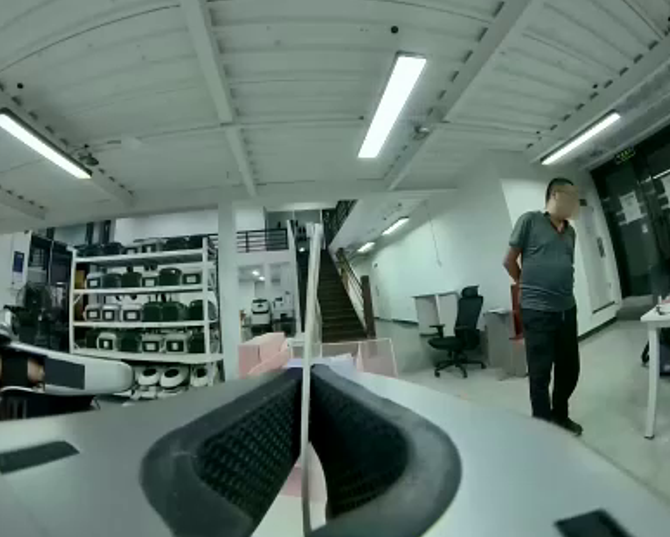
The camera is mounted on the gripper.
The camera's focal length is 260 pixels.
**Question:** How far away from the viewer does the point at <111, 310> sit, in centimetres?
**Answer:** Approx. 280.3 centimetres.

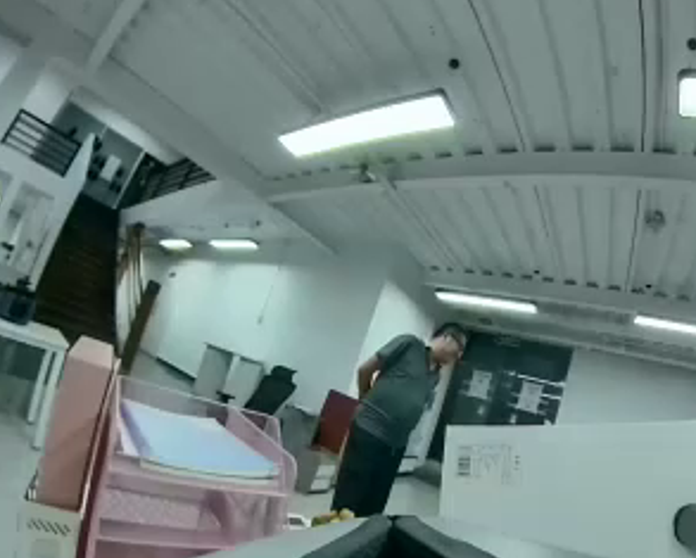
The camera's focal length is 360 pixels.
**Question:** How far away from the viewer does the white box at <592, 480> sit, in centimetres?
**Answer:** Approx. 17.1 centimetres.

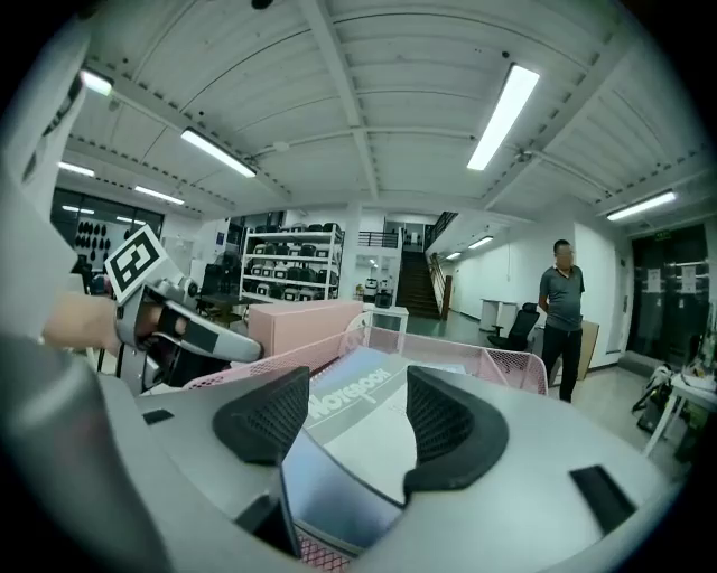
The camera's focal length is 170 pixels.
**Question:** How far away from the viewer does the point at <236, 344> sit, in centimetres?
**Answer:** Approx. 15.4 centimetres.

